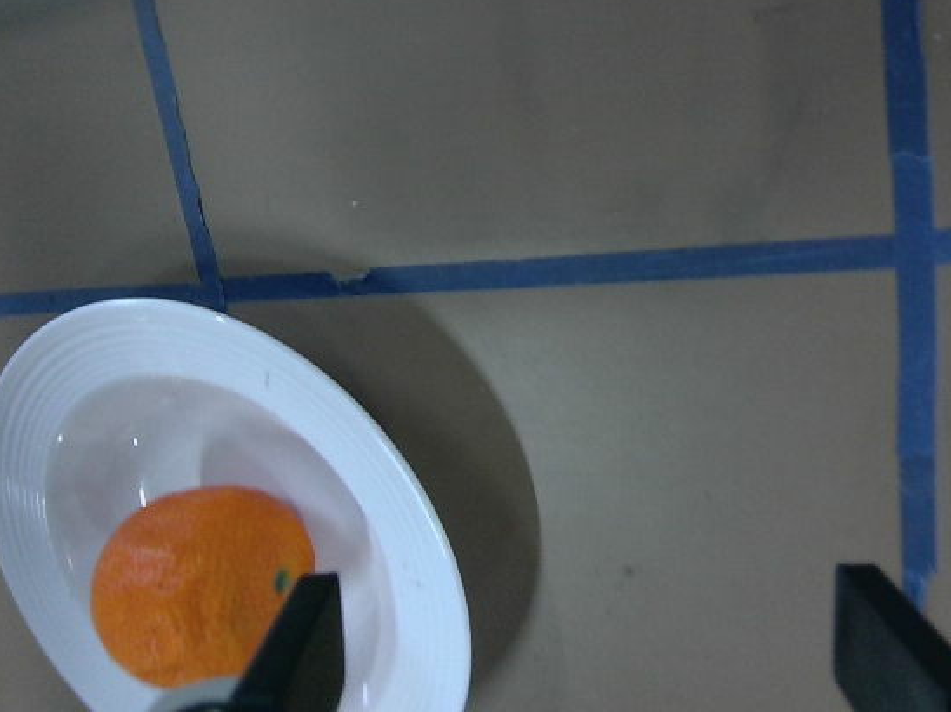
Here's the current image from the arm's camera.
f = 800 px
Toward the orange at (197, 572), the white round plate at (134, 400) must move in the image in this vertical direction: down.
As seen in the photo, from the gripper the orange at (197, 572) is off to the left.
Best lateral move for the gripper to line up with the white round plate at (134, 400): left.
